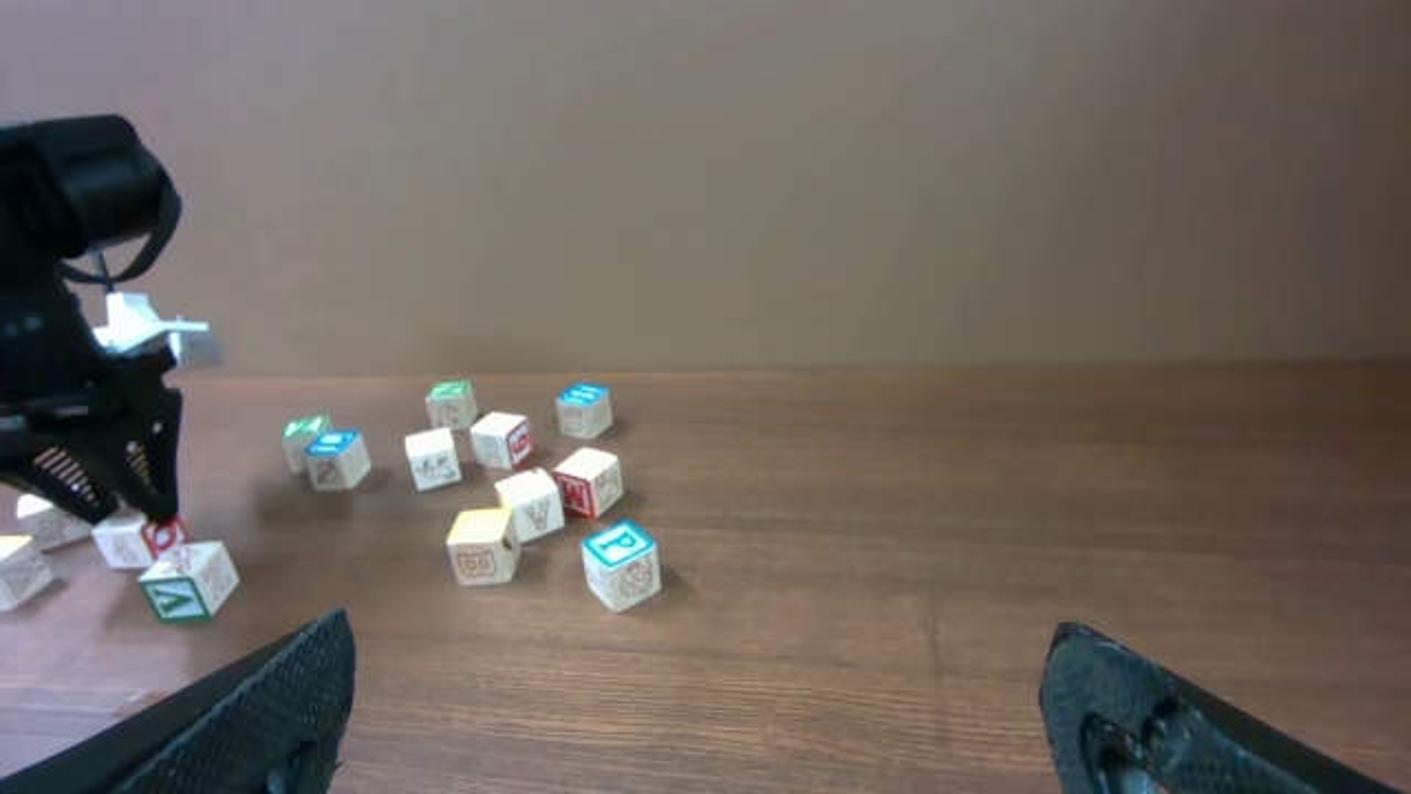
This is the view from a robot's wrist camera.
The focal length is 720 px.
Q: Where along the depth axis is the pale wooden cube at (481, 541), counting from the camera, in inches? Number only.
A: 15.2
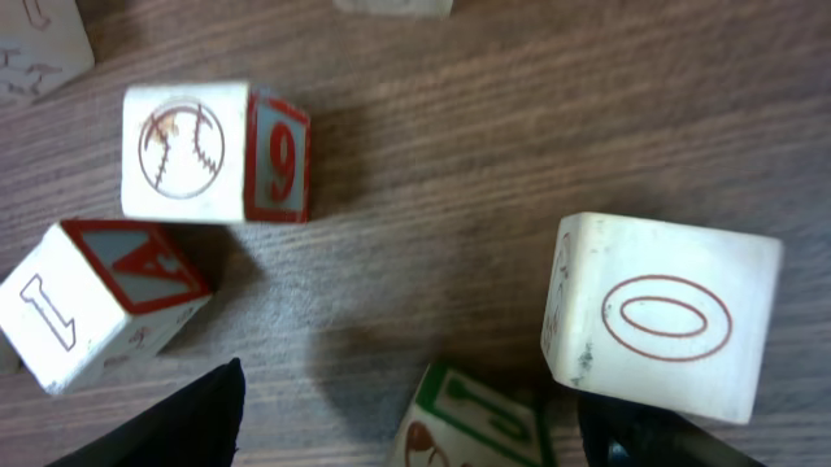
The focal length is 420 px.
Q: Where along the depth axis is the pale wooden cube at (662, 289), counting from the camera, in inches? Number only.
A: 2.7
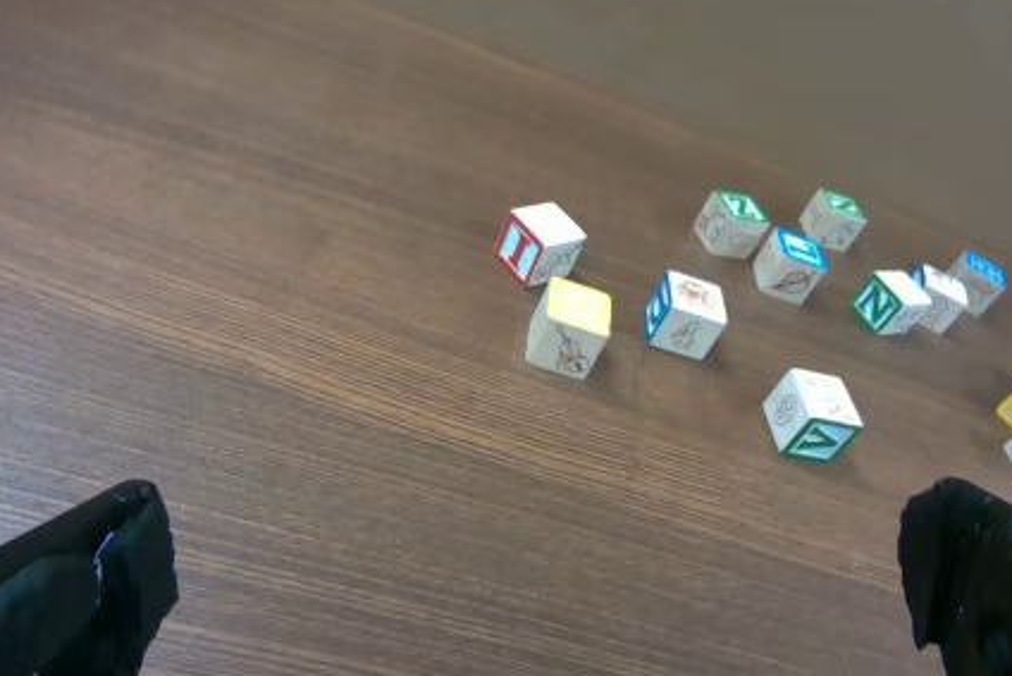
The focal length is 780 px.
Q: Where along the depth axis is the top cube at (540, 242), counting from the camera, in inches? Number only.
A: 15.0
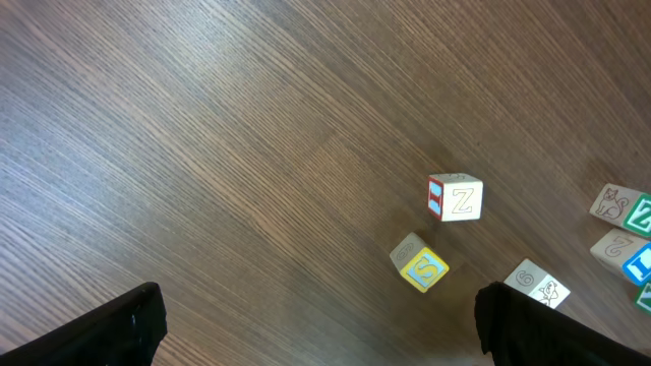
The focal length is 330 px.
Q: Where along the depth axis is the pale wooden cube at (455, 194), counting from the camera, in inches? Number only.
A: 9.6
